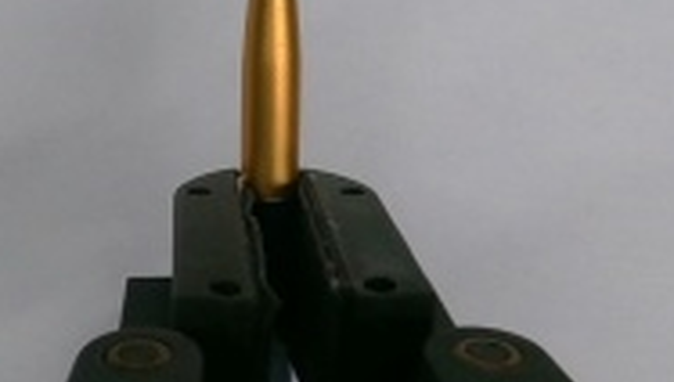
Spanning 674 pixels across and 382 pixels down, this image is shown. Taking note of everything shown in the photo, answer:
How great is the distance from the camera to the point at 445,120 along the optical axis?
0.151 m

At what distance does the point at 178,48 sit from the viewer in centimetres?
13.4

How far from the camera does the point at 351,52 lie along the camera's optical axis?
144mm

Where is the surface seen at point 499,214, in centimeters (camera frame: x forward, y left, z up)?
(15.5, -3.0, -0.5)

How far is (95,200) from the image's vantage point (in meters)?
0.131

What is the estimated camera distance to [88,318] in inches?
5.16

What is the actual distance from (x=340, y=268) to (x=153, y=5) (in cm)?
7.0

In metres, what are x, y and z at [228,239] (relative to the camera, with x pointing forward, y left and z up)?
(0.092, 0.013, -0.006)

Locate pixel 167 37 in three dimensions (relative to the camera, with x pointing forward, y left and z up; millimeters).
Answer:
(134, 29, 26)

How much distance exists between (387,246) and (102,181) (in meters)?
0.061

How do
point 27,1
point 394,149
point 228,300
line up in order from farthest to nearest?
1. point 394,149
2. point 27,1
3. point 228,300

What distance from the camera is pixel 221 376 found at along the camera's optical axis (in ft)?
0.251

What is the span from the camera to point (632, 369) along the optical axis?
0.548 feet

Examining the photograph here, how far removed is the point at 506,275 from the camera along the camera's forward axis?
0.157 metres

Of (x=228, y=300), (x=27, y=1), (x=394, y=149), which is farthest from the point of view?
(x=394, y=149)

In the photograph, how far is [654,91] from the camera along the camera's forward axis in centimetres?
16.5

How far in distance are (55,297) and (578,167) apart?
102 mm

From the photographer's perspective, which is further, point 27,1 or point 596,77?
point 596,77

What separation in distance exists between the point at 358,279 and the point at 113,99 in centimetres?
6.8

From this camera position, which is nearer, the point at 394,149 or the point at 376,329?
the point at 376,329
